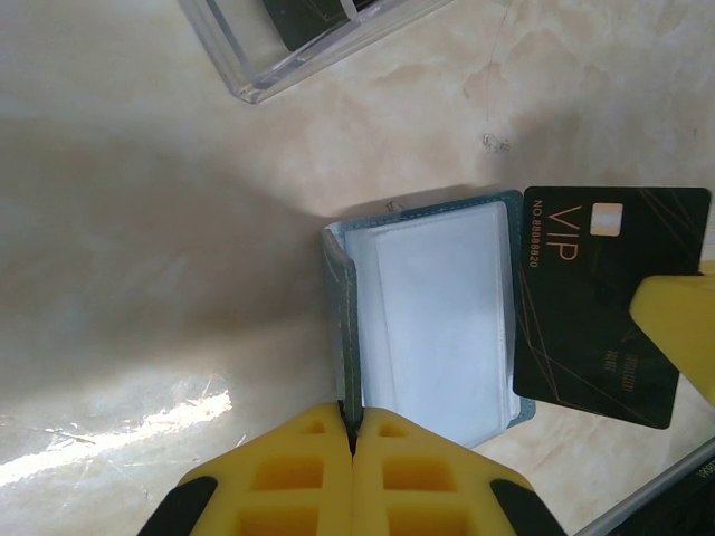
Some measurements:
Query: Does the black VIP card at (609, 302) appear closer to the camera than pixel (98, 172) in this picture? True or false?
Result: false
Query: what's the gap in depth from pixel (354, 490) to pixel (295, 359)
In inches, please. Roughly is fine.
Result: ~4 inches
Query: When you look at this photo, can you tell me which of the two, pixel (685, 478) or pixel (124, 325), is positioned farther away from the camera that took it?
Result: pixel (685, 478)
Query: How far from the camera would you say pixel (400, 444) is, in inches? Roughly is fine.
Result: ~3 inches
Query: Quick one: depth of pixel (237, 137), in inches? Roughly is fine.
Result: ~5 inches
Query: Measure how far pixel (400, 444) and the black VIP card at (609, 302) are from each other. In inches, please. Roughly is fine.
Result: ~5 inches
